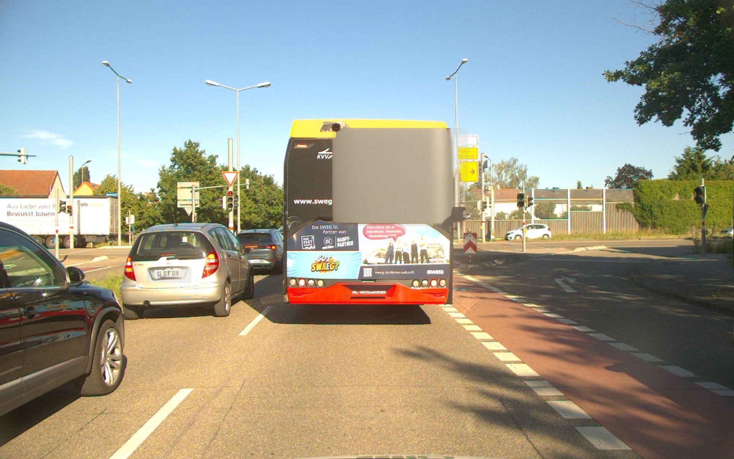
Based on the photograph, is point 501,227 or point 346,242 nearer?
point 346,242

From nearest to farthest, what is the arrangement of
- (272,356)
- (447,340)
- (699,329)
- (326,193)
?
(272,356) < (447,340) < (326,193) < (699,329)

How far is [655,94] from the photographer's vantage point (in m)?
14.0

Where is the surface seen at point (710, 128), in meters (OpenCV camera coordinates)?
(7.98, -2.19, 14.60)

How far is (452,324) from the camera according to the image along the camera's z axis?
386 inches

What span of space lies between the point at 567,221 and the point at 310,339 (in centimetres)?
6092

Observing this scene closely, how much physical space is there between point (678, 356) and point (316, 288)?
4844 millimetres

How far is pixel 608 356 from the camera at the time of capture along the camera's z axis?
24.5ft

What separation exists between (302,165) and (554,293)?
800cm

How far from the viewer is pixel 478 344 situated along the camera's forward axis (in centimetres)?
809

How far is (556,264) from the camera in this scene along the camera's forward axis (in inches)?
963

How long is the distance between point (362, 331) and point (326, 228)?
155 cm

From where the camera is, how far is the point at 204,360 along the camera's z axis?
7.12 meters

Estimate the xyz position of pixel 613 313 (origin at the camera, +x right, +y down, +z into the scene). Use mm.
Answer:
(4372, 1528, 11253)

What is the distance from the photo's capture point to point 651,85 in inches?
487

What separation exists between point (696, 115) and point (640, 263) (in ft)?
35.4

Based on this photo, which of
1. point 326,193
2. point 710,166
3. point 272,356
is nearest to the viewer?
point 272,356

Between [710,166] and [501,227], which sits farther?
[710,166]

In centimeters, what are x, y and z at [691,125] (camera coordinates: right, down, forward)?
(748, -225, 1447)

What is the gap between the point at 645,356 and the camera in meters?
7.53

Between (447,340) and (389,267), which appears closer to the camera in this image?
(447,340)

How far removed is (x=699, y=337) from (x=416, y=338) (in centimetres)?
415

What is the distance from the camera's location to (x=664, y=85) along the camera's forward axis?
12.6 meters
